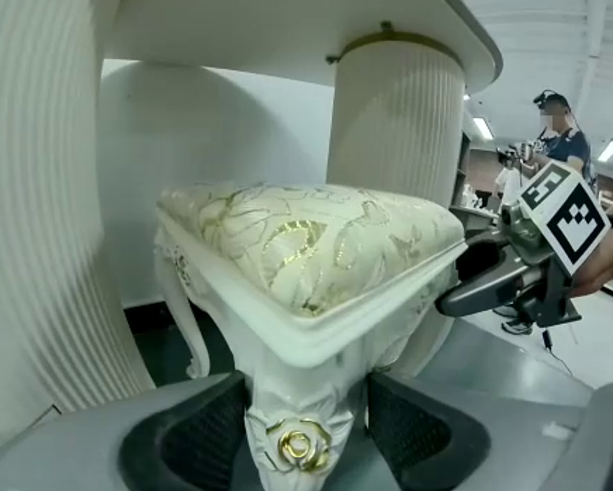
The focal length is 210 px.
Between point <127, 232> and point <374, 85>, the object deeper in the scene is point <127, 232>.
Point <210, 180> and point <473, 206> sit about 4.025 meters from each other.
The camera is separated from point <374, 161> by 0.359 meters.
